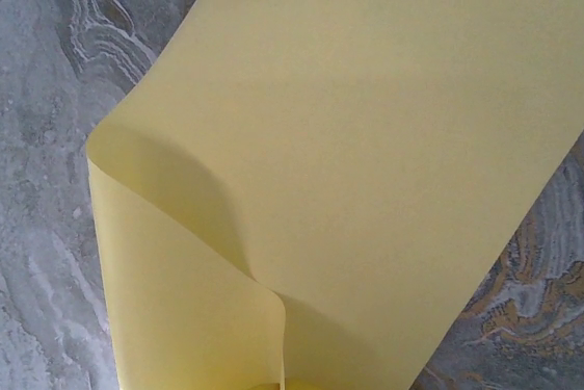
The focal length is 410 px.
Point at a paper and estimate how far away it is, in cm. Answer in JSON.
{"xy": [314, 178], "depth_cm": 9.7}
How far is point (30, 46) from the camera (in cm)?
11.8
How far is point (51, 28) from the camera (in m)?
0.117
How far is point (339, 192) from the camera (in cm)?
9.5
